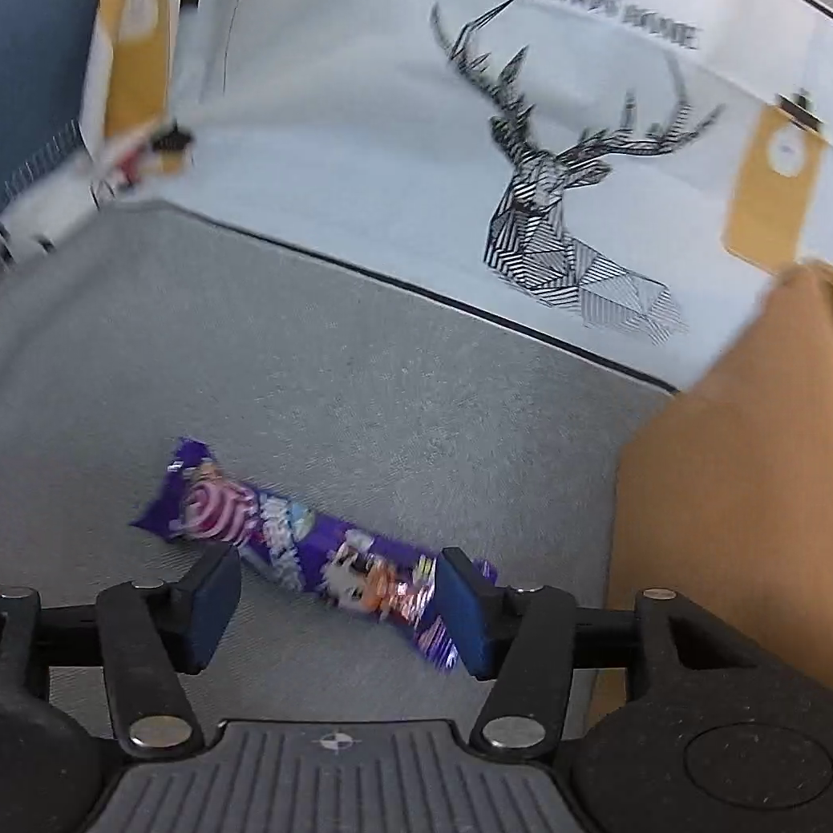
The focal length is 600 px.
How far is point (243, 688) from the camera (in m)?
0.157
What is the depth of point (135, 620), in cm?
7.8
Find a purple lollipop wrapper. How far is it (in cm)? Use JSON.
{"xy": [305, 551], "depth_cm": 17.1}
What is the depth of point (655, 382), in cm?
23.8
